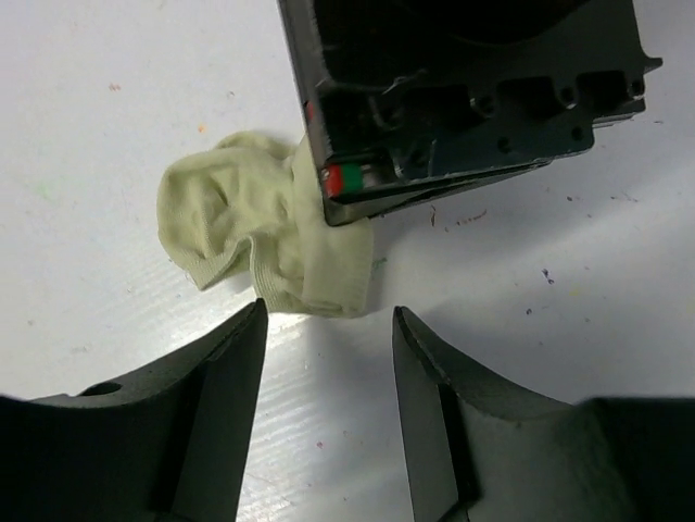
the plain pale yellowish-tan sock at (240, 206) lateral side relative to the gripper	Left
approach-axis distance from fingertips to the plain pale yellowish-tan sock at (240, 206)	5.3cm
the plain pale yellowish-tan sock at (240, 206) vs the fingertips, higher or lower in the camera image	Higher
